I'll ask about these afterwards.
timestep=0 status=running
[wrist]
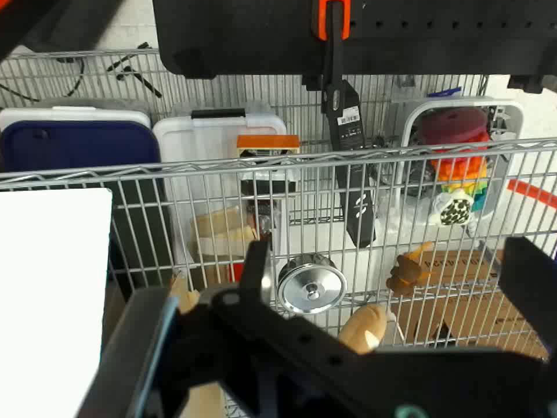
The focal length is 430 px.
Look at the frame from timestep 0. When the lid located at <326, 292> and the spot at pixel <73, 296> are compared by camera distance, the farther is the lid located at <326, 292>.
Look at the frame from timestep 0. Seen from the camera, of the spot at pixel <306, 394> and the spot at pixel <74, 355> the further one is the spot at pixel <74, 355>.
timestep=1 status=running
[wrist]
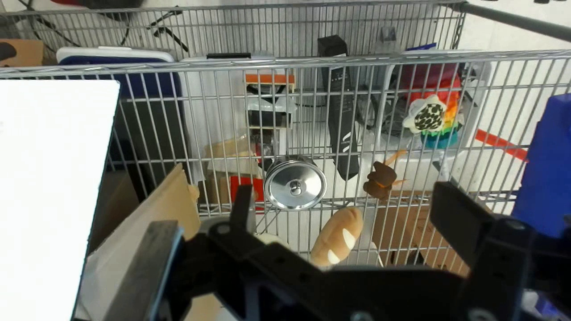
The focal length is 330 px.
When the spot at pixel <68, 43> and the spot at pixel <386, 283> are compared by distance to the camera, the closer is the spot at pixel <386, 283>.
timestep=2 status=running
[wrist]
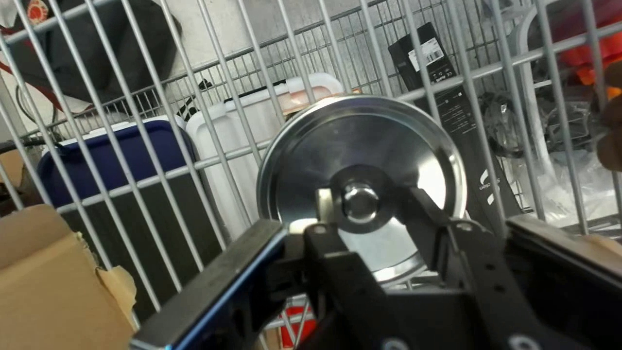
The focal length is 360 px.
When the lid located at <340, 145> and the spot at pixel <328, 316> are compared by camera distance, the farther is the lid located at <340, 145>.
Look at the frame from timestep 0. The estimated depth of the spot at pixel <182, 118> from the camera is 0.92 meters.
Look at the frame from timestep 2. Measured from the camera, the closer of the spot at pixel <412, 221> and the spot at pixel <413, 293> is the spot at pixel <413, 293>.
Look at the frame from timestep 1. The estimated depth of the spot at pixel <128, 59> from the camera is 0.82 meters.
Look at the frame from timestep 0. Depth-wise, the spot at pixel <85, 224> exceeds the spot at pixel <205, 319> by 0.39 meters.
